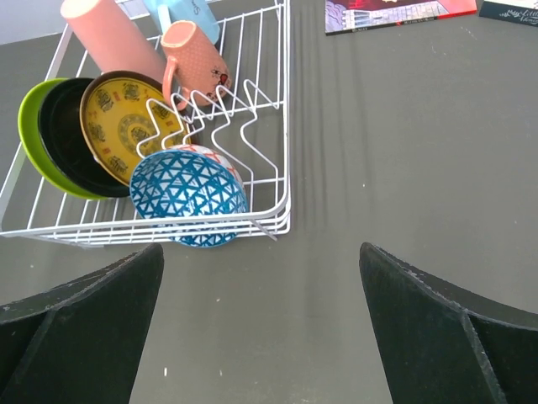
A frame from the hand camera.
Measured horizontally, which side edge of the photo is a shorter distance from the blue patterned bowl @ <174, 183>: left or right?
=> left
Could the gripper sweep through the whole left half of the photo and hit the part of the blue patterned bowl @ <174, 183>?
=> yes
